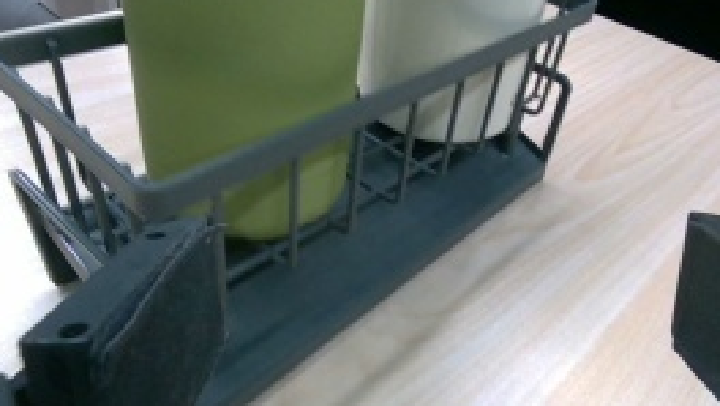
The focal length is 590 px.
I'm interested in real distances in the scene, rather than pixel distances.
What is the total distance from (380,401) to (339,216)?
0.254 feet

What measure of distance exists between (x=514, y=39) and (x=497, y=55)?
0.011 m

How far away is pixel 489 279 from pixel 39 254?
18.3 cm

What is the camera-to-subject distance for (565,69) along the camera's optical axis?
455mm

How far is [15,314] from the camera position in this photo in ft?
0.757

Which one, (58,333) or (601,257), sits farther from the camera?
(601,257)

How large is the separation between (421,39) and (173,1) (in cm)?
10.9

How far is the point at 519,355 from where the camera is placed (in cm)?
23.3

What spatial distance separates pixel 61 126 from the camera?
15.5 centimetres

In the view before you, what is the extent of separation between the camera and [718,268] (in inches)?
3.22

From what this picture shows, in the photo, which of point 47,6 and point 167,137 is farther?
point 47,6

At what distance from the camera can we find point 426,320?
0.802 ft

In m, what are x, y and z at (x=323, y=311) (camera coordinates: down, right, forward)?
(0.041, -0.013, 0.224)

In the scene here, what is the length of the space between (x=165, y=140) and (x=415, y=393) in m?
0.124

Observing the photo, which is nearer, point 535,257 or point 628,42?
point 535,257

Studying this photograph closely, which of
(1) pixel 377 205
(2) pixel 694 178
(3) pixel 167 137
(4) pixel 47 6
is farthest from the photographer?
(4) pixel 47 6

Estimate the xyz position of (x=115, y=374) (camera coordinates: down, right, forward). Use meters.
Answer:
(0.019, -0.027, 0.067)

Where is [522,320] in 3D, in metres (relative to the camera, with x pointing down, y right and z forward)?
(0.050, 0.070, 0.249)

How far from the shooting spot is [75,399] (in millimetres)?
65

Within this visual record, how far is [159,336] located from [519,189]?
0.846 feet

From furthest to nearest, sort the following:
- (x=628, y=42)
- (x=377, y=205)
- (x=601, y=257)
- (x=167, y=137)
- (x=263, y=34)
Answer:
(x=628, y=42) → (x=601, y=257) → (x=377, y=205) → (x=167, y=137) → (x=263, y=34)

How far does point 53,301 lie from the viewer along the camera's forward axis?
0.236 meters

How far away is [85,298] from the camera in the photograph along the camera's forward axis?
7.3 centimetres
